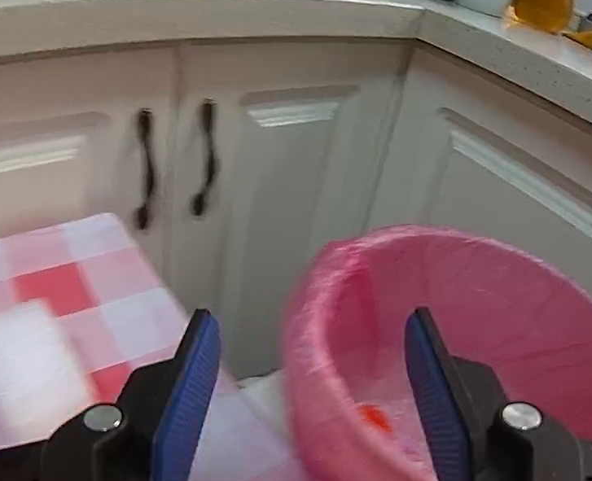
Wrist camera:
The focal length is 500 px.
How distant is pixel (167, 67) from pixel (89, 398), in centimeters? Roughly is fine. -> 29 cm.
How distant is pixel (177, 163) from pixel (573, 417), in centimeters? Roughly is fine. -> 42 cm.
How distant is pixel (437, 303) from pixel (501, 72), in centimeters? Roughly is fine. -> 24 cm.
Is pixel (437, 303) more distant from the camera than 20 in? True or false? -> False.
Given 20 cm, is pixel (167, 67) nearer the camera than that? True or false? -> False.
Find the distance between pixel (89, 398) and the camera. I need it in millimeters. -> 240 mm.
